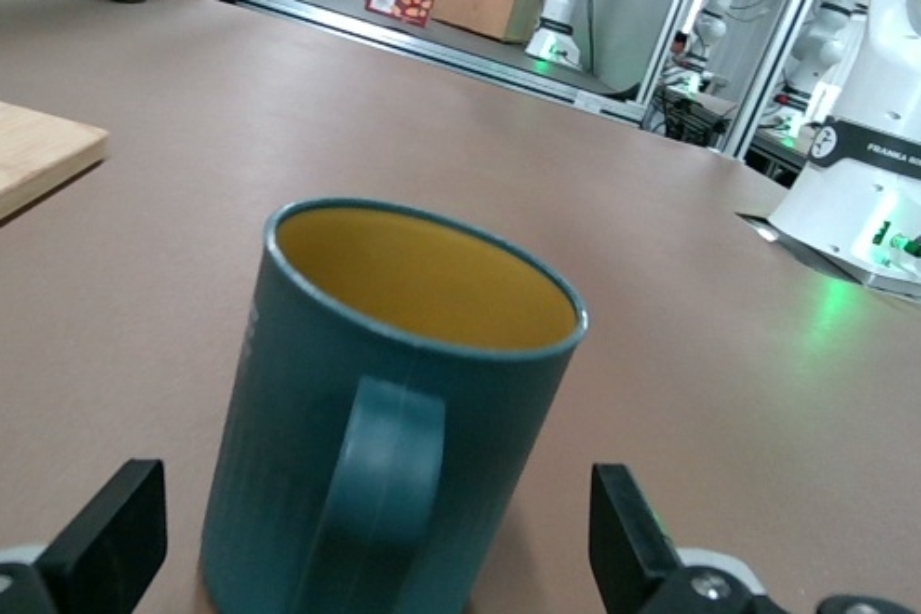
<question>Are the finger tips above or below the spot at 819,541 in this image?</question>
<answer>Above.</answer>
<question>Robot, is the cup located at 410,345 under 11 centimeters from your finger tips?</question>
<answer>Yes.</answer>
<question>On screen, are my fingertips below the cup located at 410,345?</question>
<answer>Yes.</answer>
